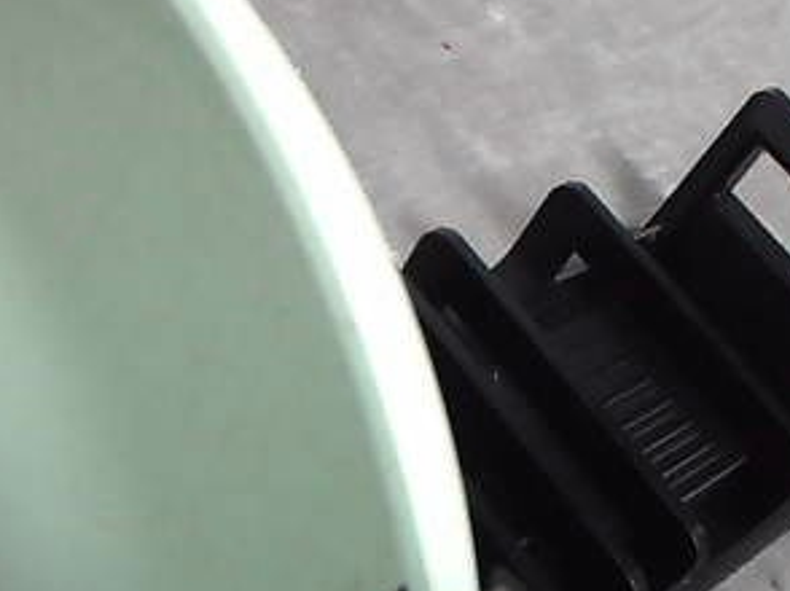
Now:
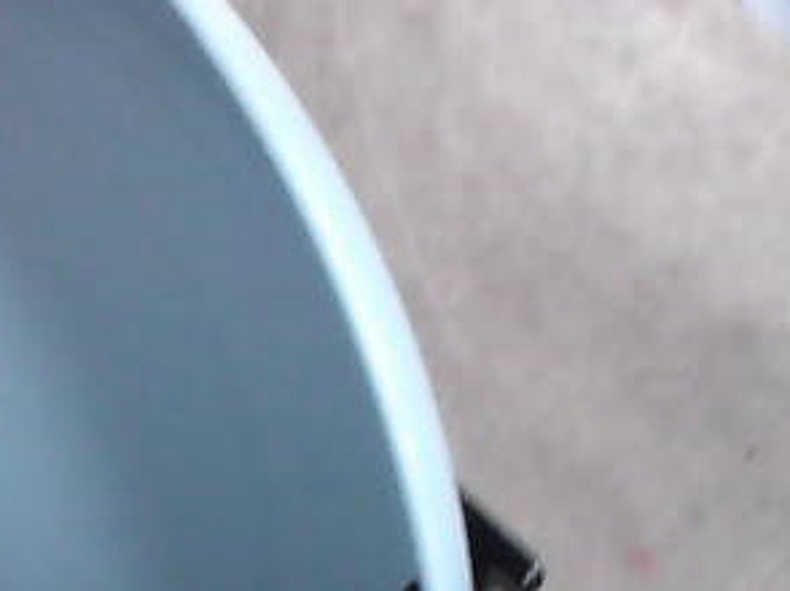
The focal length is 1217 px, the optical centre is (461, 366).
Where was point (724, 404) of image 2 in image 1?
out of view
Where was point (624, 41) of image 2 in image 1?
out of view
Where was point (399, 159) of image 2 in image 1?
out of view
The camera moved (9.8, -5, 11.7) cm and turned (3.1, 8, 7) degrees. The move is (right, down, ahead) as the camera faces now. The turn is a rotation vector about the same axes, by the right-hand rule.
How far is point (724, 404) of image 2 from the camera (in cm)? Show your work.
Same point in image 1: out of view, so can't triangulate
Depth by eye ≈ 48.1 cm
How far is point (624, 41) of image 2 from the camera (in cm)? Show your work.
Same point in image 1: out of view, so can't triangulate
Depth by eye ≈ 66.1 cm
